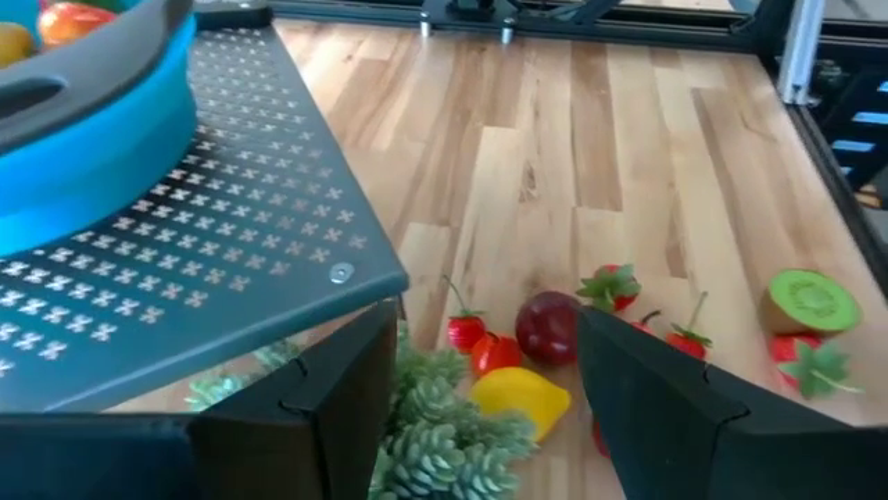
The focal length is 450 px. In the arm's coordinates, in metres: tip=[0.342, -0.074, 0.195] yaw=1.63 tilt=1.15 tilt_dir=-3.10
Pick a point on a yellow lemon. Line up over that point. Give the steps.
Yellow lemon: pixel (514, 389)
Where the gripper would land: (469, 438)
Error right in the image ≈ 0.034 m
Error up in the image ≈ 0.065 m
Image right, in the arm's axes = (cos(yaw), sin(yaw)) = (cos(1.63), sin(1.63)) = (-0.059, 0.998)
Image up, in the arm's axes = (-sin(yaw), cos(yaw)) = (-0.998, -0.059)
Move = error right × image right + error up × image up = 0.034 × (-0.059, 0.998) + 0.065 × (-0.998, -0.059) = (-0.067, 0.030) m
Target = tip + move = (0.342, -0.074) + (-0.067, 0.030) = (0.275, -0.044) m
Distance to move = √((-0.067)² + 0.030²) = 0.073 m
Lined up before moving (within 0.02 m)? 0.073 ≥ 0.02, so no
